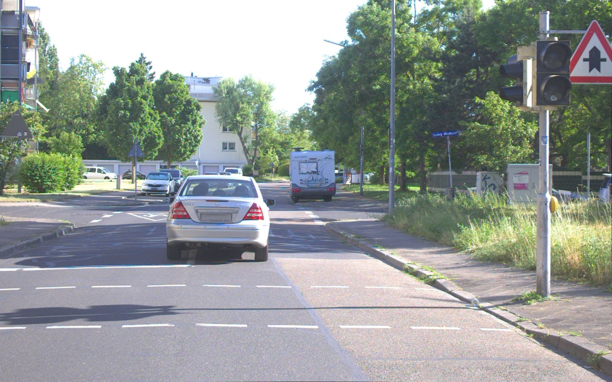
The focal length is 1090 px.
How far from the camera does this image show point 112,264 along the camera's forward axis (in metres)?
17.8

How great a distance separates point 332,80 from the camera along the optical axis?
56763mm

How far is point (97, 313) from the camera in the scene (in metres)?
11.8

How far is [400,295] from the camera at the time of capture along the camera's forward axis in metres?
13.9

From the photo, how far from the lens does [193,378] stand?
26.2 ft

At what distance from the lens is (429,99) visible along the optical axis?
50760 mm

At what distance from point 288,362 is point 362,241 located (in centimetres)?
1571

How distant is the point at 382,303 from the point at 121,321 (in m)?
3.43

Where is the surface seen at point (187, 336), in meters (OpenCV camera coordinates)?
(-1.07, 1.36, 10.01)

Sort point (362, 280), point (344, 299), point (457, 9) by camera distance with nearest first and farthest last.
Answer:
point (344, 299) → point (362, 280) → point (457, 9)

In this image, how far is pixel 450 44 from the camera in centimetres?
5737

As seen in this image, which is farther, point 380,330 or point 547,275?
point 547,275

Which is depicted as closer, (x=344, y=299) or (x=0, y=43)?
(x=344, y=299)

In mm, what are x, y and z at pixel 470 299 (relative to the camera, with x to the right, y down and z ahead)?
(2100, 1407, 13736)

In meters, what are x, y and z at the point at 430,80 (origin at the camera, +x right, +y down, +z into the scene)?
(6.68, -5.61, 57.60)

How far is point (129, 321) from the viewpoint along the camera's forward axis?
1101cm

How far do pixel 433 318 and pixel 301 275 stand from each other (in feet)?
15.7

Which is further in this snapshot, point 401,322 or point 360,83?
point 360,83

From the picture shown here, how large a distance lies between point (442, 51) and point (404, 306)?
38.6 m

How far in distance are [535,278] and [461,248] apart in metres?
5.76

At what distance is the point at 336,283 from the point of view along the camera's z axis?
15.2 metres

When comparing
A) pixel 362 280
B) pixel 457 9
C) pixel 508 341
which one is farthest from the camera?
pixel 457 9

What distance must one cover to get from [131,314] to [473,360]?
4.09m
